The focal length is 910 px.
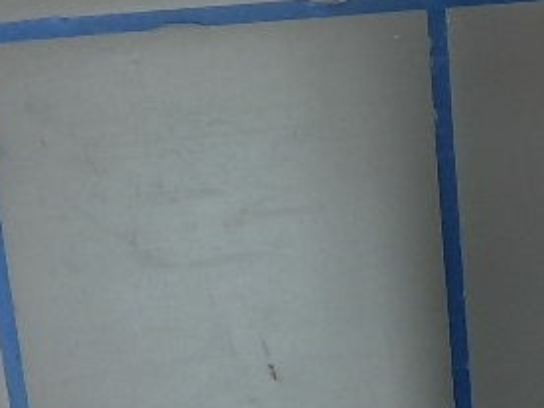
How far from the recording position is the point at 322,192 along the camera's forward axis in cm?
48.7

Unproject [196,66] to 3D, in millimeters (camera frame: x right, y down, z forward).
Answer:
(-39, -72, 479)

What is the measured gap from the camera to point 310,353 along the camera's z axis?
19.94 inches

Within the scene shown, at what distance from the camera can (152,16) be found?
1.560 ft

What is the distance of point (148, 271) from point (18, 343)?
81 millimetres

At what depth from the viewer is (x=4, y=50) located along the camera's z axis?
0.486 metres

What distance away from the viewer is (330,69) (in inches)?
18.62

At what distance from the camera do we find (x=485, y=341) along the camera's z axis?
496 millimetres

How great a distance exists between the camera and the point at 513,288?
48.9 cm

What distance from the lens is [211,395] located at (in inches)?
20.33

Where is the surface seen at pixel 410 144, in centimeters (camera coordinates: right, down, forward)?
(7.3, -3.1, 47.7)

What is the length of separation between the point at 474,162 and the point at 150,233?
17.6cm

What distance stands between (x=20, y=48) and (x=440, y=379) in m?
0.283

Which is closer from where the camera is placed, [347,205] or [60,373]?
[347,205]

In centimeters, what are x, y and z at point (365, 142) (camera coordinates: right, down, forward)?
(4.9, -3.2, 47.9)

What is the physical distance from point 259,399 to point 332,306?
0.217 feet

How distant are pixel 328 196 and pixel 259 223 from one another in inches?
1.56

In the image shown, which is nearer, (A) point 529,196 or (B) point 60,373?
(A) point 529,196

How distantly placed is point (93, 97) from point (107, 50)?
0.026 meters

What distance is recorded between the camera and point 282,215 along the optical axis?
1.613 feet
